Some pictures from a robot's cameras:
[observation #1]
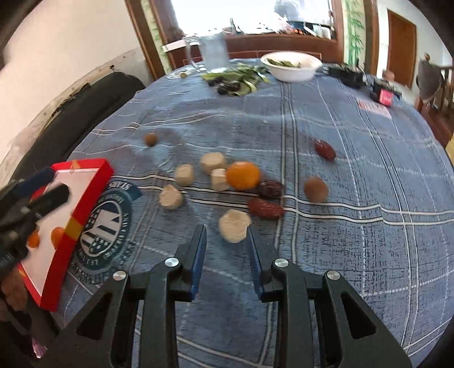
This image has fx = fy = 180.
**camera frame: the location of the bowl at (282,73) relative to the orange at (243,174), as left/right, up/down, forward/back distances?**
right 11 cm, up 24 cm, forward 15 cm

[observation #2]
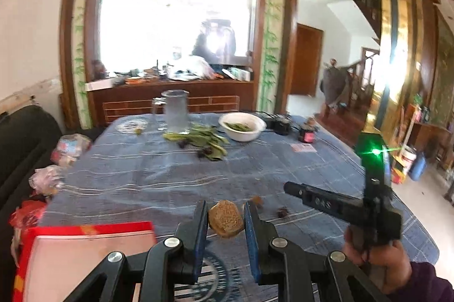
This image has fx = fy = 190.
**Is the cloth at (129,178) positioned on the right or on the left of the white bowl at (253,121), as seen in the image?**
left

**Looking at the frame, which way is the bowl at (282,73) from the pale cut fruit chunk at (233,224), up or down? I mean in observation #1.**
up

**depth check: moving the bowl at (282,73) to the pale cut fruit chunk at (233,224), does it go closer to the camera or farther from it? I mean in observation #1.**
closer

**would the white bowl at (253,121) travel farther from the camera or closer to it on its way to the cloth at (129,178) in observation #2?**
closer

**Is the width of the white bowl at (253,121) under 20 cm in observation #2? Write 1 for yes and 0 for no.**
1

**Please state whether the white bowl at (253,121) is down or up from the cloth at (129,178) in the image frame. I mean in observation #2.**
up

